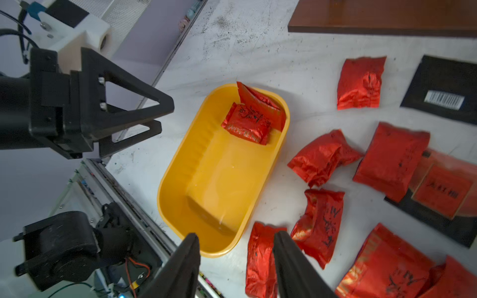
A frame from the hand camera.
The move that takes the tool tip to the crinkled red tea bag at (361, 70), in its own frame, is 191 mm to the right, 69 mm up and 214 mm forward.
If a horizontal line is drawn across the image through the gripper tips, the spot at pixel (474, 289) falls below it.
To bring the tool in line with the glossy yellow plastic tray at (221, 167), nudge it left.
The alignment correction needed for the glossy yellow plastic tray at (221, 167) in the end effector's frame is 30 mm to the left and 92 mm down.
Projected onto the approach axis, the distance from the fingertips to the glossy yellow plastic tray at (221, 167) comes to 212 mm.
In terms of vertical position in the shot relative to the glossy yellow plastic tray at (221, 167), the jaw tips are further down.
